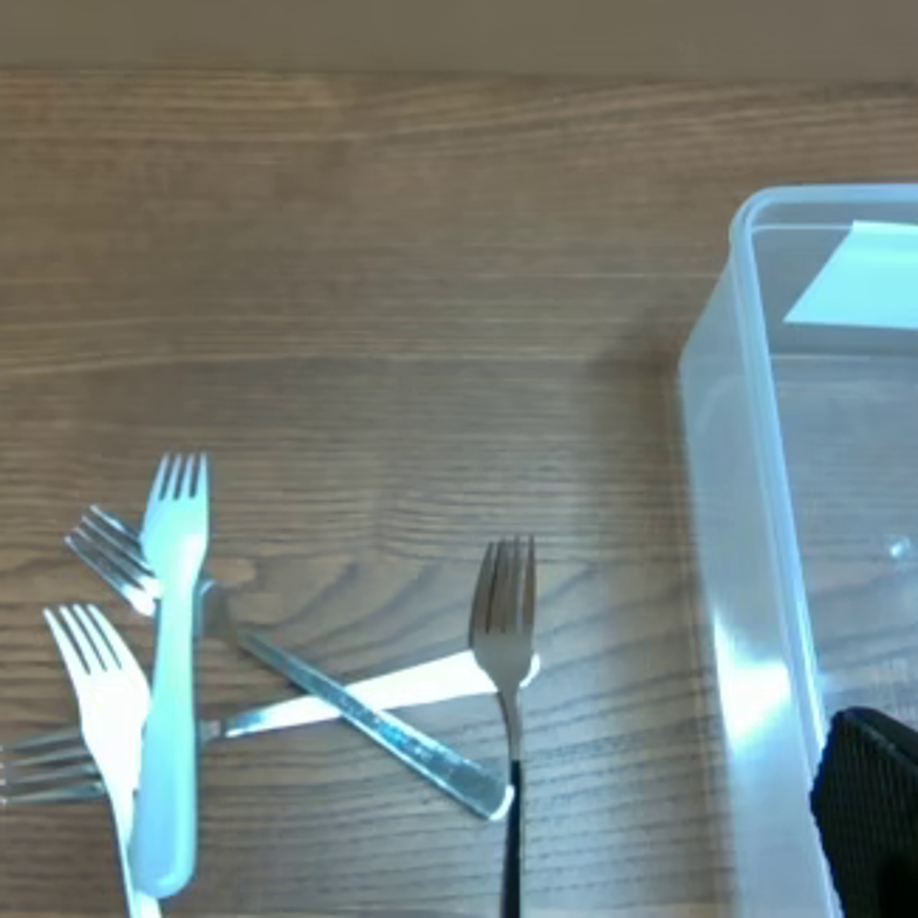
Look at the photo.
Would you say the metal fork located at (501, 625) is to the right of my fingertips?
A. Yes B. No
A. Yes
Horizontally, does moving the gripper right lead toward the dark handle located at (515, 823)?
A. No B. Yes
B. Yes
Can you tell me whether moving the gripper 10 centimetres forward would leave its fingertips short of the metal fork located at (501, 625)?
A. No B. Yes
B. Yes
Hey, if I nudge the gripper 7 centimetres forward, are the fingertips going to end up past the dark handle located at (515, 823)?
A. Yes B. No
B. No
